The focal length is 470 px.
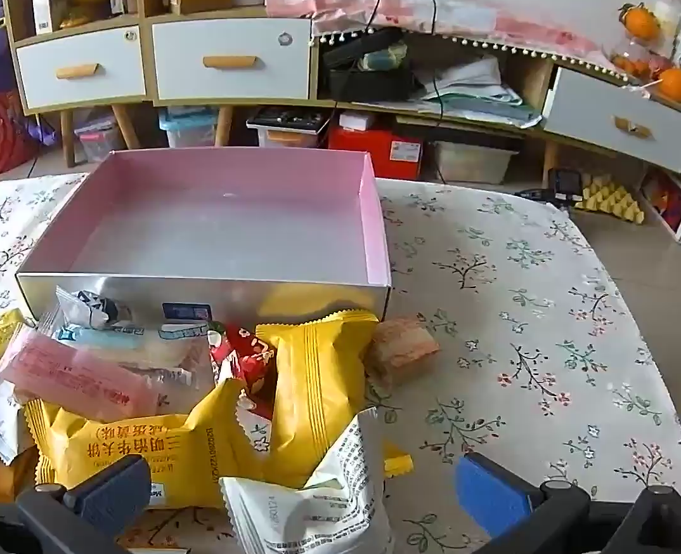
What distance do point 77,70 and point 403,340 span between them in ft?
3.575

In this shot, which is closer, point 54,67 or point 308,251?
point 308,251

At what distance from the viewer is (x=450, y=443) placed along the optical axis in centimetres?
24.8

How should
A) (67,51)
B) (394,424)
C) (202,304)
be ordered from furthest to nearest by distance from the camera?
(67,51) > (202,304) > (394,424)

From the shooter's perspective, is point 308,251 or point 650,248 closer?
point 308,251

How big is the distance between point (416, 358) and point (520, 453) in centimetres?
8.4

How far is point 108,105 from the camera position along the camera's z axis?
3.379 feet

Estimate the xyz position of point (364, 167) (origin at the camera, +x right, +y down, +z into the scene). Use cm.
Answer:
(2.2, -10.0, 42.7)

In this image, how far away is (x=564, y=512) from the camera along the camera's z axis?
0.237ft

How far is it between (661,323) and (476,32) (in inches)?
29.66

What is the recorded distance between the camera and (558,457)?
0.805ft

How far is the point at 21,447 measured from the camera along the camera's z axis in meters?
0.195

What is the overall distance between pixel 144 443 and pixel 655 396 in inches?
13.23

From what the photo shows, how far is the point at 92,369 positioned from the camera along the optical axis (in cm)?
21.9

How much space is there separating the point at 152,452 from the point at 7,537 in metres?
0.118

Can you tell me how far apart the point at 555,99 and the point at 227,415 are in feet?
3.479

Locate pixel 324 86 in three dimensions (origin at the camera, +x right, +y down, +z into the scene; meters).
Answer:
(-0.030, -0.440, 1.028)

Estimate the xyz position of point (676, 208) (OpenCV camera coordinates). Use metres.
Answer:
(1.019, -0.249, 1.159)

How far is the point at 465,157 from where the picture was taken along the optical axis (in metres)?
1.131

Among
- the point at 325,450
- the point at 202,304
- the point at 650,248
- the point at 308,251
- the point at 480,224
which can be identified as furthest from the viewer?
the point at 650,248

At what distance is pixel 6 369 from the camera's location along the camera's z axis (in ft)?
0.631

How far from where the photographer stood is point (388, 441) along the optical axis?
0.225m
